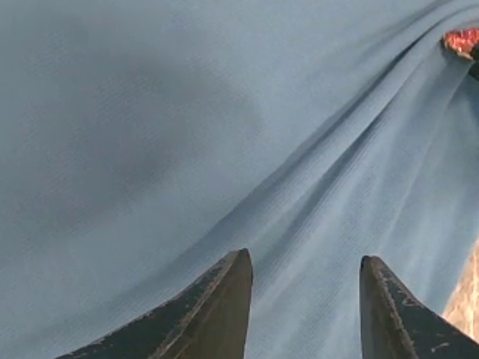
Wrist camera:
Question: Say whether the garment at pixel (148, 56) is left of the gripper. (yes/no)
Answer: yes

Question: How far does the camera sit from the garment?
Answer: around 8.5 inches

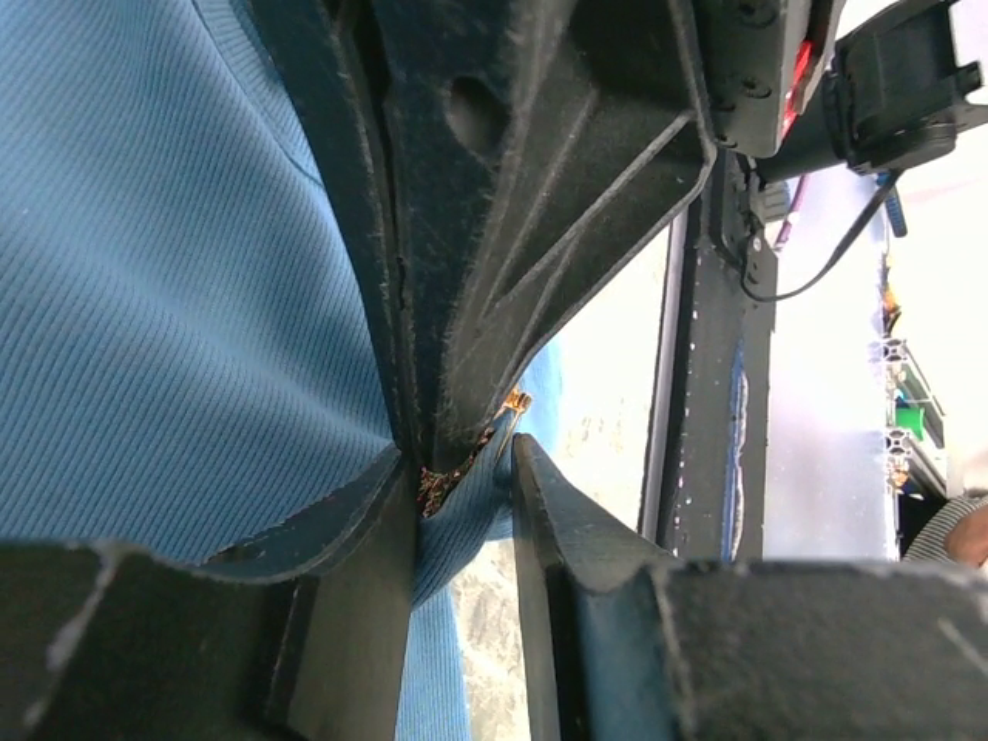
Question: Say whether the garment at pixel (190, 389) is left of the gripper. (yes/no)
Answer: yes

Question: How far does the camera sit from the garment at pixel (190, 389)?
Answer: around 5.6 inches

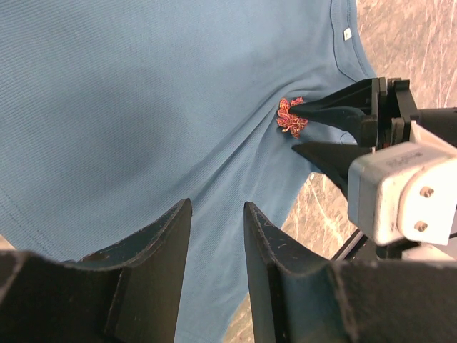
Question: Say whether the garment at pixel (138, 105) is left of the gripper. (yes/no)
Answer: yes

Question: How far does the camera sit from the tiny reddish-gold brooch?
Answer: around 11.7 inches

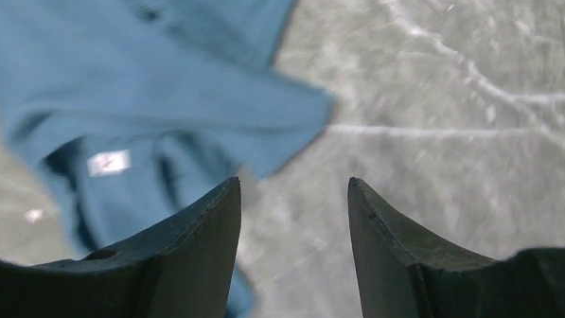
Question: Say whether the garment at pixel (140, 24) is left of the gripper. (yes/no)
Answer: yes

Question: How far does the camera sit from the small white neck label?
Answer: around 8.6 inches

